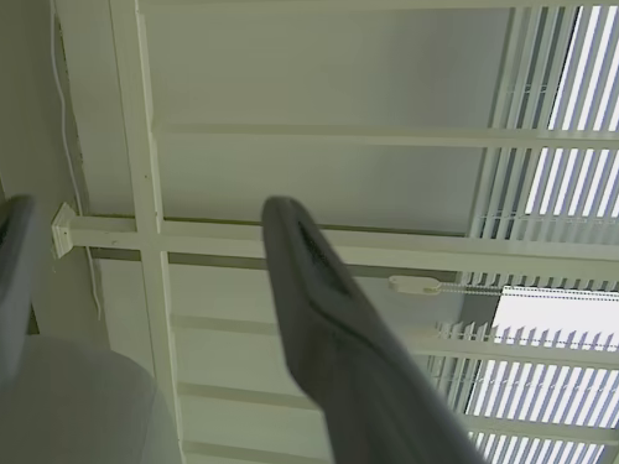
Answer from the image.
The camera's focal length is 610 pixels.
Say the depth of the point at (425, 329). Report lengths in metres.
Close to 1.195 m.
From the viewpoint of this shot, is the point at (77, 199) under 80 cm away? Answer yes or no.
No.
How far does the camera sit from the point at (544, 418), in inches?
It's roughly 52.0 in from the lens.
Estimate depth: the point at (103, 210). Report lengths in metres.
Maybe 1.197 m.
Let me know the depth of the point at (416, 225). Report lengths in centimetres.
That's 124.7 cm.
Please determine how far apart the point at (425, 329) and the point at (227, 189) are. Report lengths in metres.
They're about 0.437 m apart.
